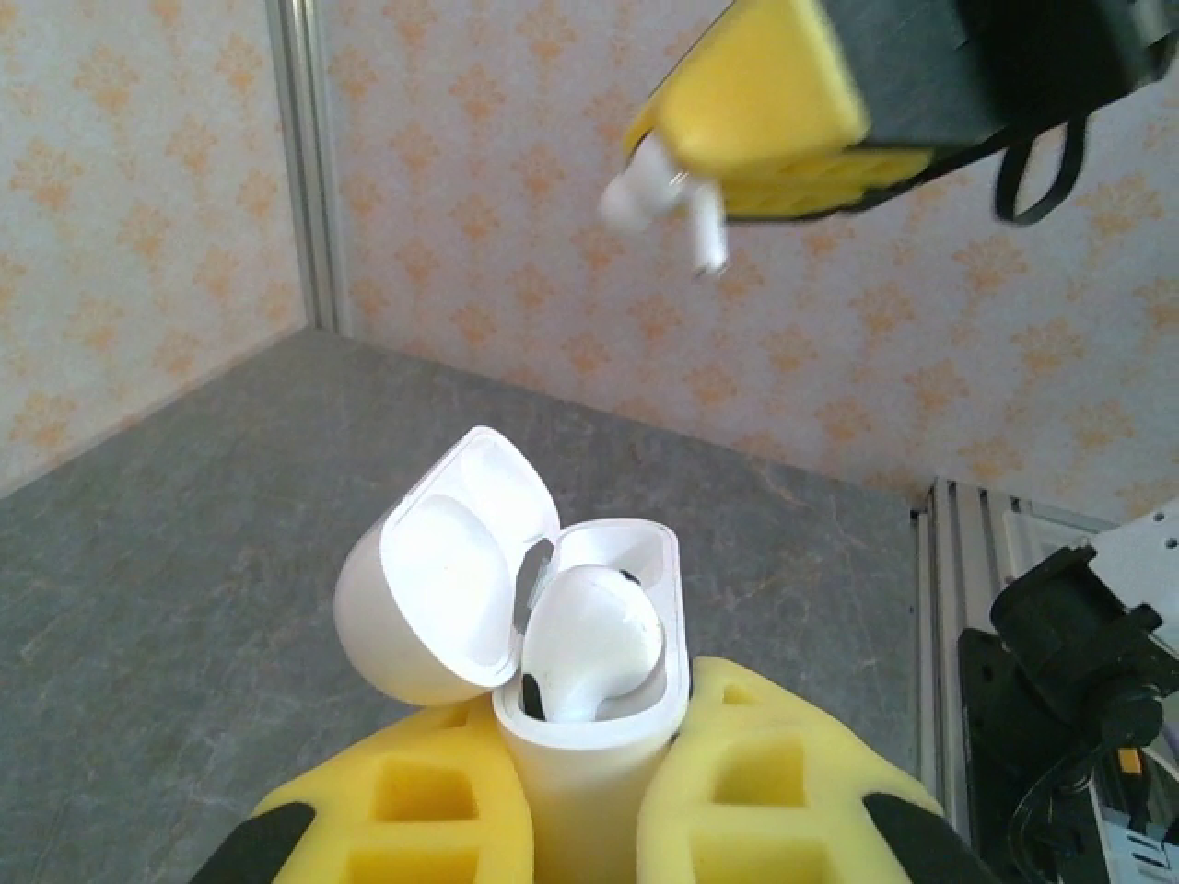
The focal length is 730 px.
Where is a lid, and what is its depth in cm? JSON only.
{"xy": [444, 573], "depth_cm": 7.8}
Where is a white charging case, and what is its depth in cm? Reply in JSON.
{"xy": [586, 739], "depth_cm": 7.0}
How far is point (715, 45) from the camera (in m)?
0.135
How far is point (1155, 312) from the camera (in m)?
0.593
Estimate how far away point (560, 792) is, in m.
0.071
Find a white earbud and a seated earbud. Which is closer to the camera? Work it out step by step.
White earbud: at (664, 194), depth ≈ 14.7 cm
Seated earbud: at (590, 645), depth ≈ 7.4 cm
Depths: 7.4 < 14.7
Answer: seated earbud
